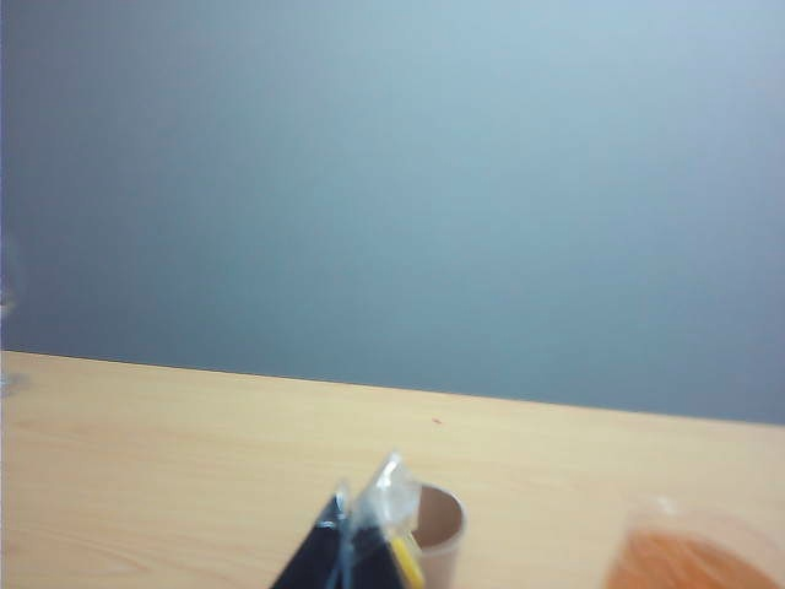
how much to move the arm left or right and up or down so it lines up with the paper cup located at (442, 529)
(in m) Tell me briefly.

Move 0.04 metres to the right and 0.28 metres down.

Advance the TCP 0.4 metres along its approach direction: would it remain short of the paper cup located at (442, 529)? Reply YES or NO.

NO

